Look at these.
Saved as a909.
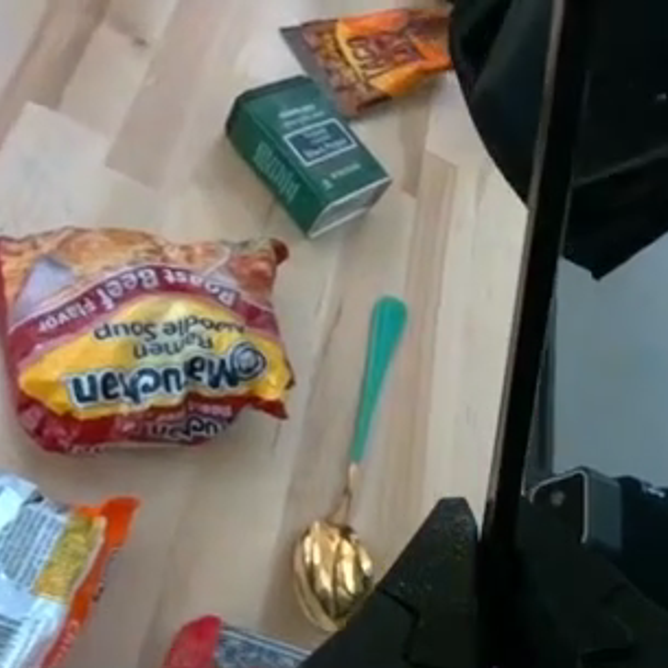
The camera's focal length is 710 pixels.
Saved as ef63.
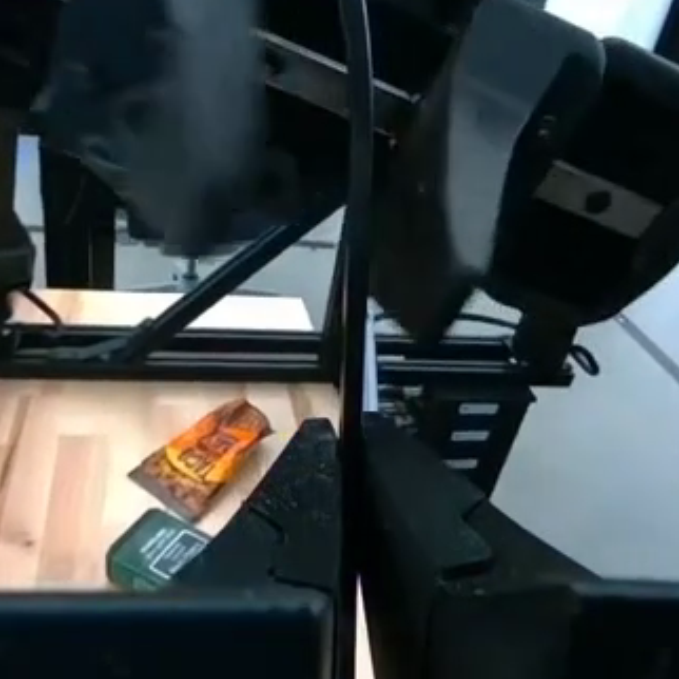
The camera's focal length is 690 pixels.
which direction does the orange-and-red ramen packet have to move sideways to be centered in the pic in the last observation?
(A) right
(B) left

A

